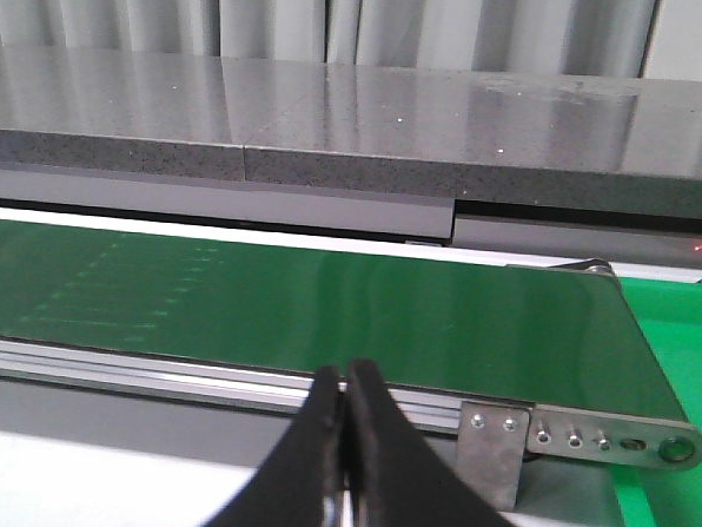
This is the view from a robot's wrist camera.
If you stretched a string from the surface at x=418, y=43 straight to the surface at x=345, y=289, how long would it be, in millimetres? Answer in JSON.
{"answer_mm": 958}
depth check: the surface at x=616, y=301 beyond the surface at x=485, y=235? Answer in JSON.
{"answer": false}
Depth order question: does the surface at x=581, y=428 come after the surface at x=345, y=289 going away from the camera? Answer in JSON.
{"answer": false}
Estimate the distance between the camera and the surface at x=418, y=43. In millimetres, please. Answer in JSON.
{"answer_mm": 1211}
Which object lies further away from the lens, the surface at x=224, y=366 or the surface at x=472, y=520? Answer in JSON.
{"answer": "surface at x=224, y=366"}
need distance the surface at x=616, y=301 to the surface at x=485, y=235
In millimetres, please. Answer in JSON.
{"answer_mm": 237}
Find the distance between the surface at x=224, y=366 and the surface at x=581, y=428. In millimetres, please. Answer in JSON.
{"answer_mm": 185}
